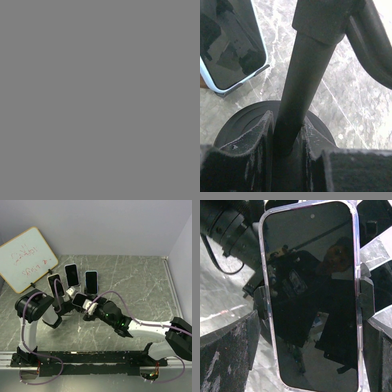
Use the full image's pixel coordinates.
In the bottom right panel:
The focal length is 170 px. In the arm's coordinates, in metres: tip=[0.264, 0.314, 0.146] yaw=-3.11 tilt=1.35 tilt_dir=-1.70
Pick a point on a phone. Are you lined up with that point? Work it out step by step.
Phone: pixel (311, 296)
Spot straight below the gripper: (311, 317)
Offset right in the picture ≈ -0.015 m
Offset up in the picture ≈ 0.007 m
Picture right, in the arm's axes = (cos(yaw), sin(yaw)) = (cos(-3.11), sin(-3.11)) = (-1.000, -0.032)
Picture up, in the arm's axes = (-sin(yaw), cos(yaw)) = (0.032, -1.000)
Move = offset right × picture right + offset up × picture up = -0.015 × (-1.000, -0.032) + 0.007 × (0.032, -1.000) = (0.015, -0.007) m
Target = tip + move = (0.264, 0.314) + (0.015, -0.007) = (0.279, 0.307) m
Distance to move = √(0.015² + (-0.007)²) = 0.017 m
Lined up (within 0.02 m)? 0.017 < 0.02, so yes
